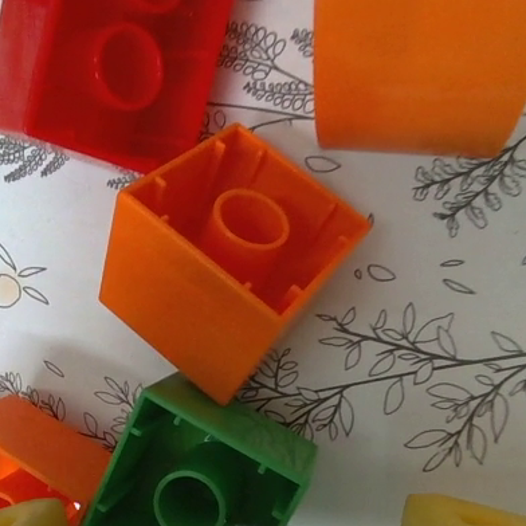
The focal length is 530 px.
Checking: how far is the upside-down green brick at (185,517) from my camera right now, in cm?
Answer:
9.3 cm
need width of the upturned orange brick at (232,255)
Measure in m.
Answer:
0.032 m
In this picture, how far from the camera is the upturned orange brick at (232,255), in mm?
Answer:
83 mm
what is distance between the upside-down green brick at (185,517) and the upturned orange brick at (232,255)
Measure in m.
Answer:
0.047 m
